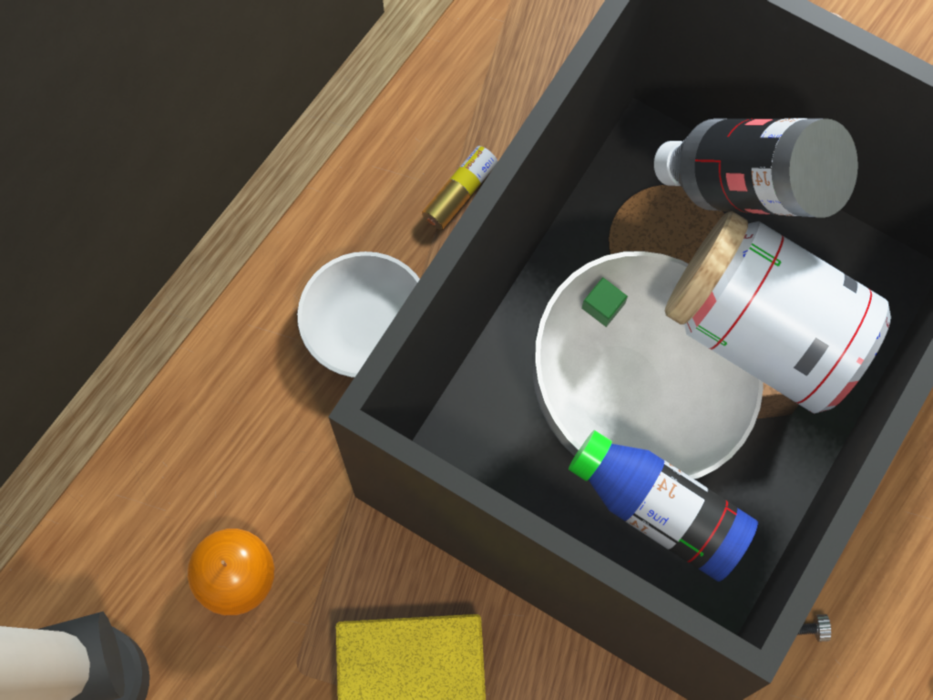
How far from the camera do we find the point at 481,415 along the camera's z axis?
116.7cm

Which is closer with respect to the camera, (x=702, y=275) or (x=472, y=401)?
(x=702, y=275)

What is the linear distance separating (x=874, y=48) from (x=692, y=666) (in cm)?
41.3

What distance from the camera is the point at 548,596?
1056 millimetres

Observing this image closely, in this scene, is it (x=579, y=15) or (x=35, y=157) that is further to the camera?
(x=35, y=157)

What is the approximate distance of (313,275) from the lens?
1.175 m

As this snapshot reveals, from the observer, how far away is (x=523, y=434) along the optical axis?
1.162m

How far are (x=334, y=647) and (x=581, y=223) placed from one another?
371 millimetres

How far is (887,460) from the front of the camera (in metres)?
0.932

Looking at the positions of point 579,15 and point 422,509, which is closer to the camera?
point 422,509

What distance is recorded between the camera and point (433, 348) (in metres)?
1.048

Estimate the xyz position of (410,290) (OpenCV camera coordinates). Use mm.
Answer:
(-42, -45, 1183)

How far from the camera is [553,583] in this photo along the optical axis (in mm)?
1004

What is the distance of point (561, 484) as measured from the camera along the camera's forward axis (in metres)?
1.150

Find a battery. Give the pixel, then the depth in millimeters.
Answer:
(459, 188), 1204 millimeters

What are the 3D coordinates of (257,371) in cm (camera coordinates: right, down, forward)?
(-15.7, 1.6, 118.2)

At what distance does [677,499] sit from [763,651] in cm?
11.2

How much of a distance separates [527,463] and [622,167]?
250 mm
